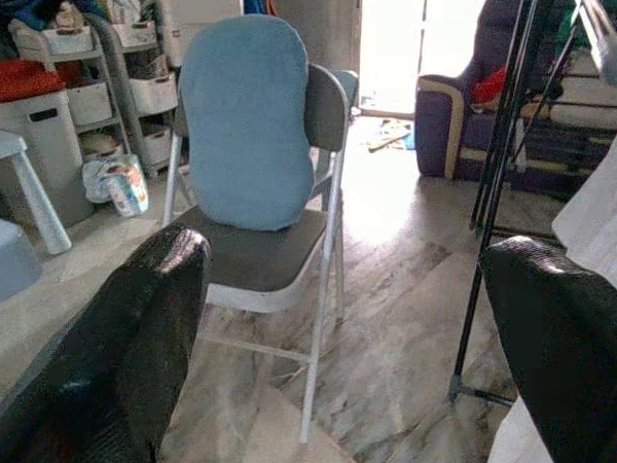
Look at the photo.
The z-distance from the camera to point <256, 317> is 123.8cm.
Measured point to point, point <405, 265> and point <254, 204> are 73.5cm apart.
A straight line from point <206, 93> to point <132, 258> would be 87.6cm long.
The vector from point <509, 340> to point <256, 317> has a length of 118.8cm.
The image puts point <254, 204> at a depth of 89.1cm.
The estimated depth of point <368, 281> from the camera is 138.2cm.
Looking through the camera, point <509, 340> is about 8.9cm away.
Of the pair point <206, 93> and point <405, 265>, the one farther out is point <405, 265>.
